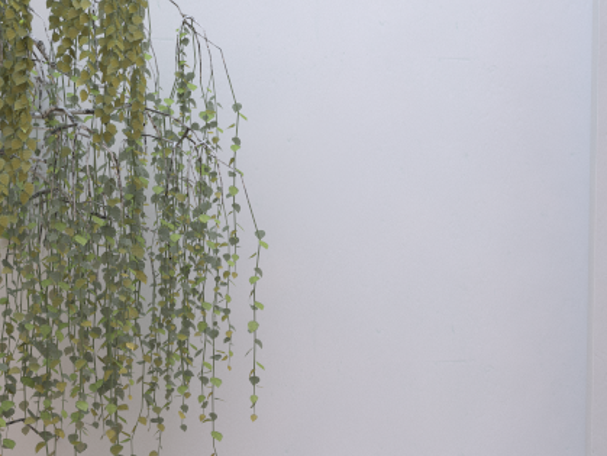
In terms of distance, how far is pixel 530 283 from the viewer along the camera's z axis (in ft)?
12.0

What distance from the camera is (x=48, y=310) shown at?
325 cm

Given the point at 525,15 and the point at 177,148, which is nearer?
the point at 177,148

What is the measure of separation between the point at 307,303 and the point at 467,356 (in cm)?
47

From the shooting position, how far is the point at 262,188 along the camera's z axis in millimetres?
3772

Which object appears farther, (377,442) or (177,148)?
(377,442)

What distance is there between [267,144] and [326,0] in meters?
0.44

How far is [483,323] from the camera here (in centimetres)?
366

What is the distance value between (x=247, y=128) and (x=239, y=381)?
709mm

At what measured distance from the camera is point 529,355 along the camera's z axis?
11.9 feet

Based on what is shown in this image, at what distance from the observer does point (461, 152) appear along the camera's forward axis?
3.72 m

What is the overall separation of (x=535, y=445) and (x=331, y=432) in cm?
58

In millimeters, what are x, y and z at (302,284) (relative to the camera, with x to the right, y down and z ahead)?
(-14, 158, 3731)

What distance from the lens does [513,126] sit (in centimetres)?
372

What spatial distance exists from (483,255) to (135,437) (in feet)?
3.51

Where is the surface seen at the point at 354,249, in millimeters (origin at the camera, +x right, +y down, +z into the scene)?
(126, 57, 3726)

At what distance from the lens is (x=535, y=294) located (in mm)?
3652

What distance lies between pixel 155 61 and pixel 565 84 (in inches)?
42.8

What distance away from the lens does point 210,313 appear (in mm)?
3750

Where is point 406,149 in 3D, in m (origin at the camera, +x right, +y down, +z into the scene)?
(0.27, -0.23, 3.74)

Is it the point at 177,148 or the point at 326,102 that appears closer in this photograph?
the point at 177,148
